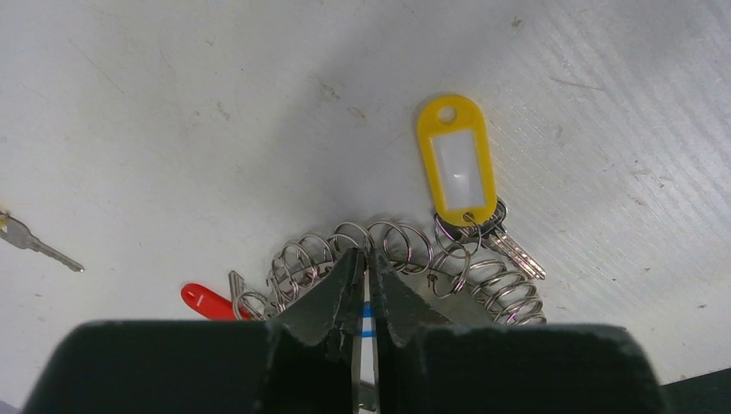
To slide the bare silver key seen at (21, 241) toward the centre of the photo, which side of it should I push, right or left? left
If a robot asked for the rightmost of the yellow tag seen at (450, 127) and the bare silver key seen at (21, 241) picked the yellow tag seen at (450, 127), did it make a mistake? no
